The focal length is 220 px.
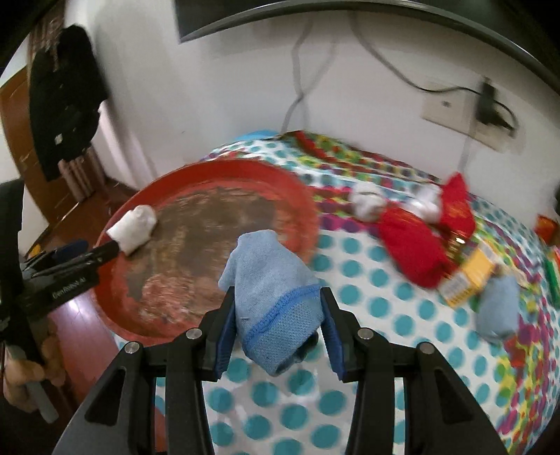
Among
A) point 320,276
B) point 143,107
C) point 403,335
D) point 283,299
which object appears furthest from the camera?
point 143,107

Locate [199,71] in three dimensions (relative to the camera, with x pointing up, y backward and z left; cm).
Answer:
(47.5, -44.7, 23.1)

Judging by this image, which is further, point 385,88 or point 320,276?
point 385,88

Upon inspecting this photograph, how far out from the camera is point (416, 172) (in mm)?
350

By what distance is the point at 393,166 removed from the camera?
36.9 cm

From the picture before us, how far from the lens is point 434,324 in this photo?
0.552ft

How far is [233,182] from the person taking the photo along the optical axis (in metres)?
0.369

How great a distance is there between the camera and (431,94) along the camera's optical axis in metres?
0.241

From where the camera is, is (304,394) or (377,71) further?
(377,71)

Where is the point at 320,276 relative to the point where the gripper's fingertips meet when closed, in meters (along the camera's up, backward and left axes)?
(-0.006, -0.098, -0.043)

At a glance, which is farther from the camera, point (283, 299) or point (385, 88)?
point (385, 88)

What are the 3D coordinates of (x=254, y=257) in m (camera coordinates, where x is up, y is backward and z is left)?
(-0.010, -0.109, 0.013)

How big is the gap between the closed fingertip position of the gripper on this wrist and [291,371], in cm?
8.7

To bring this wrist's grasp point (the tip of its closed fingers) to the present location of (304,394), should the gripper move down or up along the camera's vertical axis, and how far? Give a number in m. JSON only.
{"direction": "down", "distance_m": 0.096}

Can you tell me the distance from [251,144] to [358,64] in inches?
10.88

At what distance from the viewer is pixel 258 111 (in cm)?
47.0

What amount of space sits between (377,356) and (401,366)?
1.3cm

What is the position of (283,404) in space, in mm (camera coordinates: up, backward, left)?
(-140, -141, -3)

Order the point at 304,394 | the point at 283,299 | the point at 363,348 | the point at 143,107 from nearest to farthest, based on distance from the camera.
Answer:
the point at 363,348, the point at 283,299, the point at 304,394, the point at 143,107

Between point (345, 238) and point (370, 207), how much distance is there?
0.051 m

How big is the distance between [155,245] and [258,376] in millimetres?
231

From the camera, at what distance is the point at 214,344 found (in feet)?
0.232

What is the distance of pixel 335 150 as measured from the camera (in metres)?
0.408

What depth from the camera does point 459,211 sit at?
21.5 centimetres

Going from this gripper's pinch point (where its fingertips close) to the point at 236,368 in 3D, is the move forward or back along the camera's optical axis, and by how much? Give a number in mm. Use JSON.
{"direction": "forward", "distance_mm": 37}

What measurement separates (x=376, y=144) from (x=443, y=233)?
0.234 metres

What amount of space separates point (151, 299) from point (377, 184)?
0.377 metres
